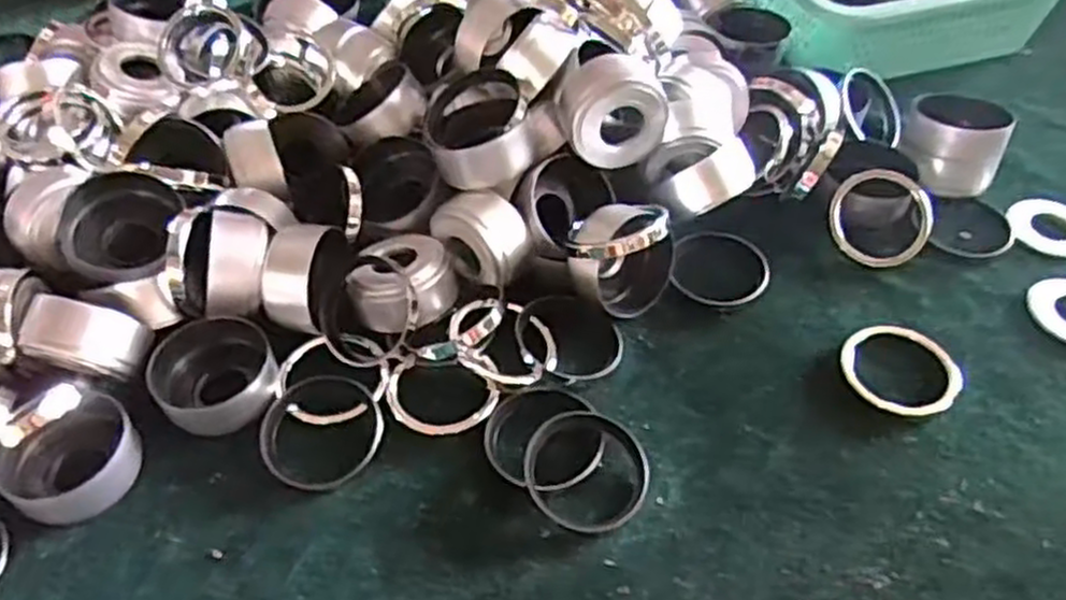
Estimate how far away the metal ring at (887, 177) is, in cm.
56.4
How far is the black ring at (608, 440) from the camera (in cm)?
44.7
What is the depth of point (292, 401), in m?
0.463
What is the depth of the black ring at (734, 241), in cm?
55.2
